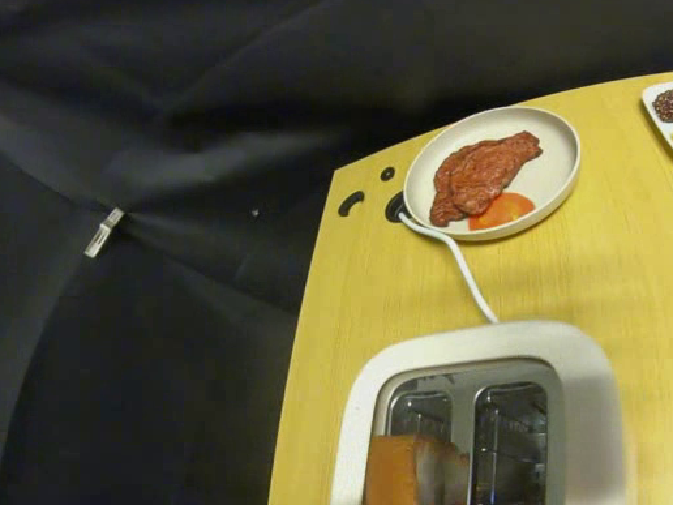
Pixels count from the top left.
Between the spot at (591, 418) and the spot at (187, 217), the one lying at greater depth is the spot at (187, 217).
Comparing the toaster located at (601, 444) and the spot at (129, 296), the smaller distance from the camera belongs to the toaster located at (601, 444).
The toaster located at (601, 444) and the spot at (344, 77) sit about 0.582 m from each other.
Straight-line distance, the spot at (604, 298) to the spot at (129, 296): 0.736 m.
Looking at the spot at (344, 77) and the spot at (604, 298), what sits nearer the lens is the spot at (604, 298).
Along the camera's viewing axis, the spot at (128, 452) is 0.587 m out.
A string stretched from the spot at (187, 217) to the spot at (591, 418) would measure 0.814 m.
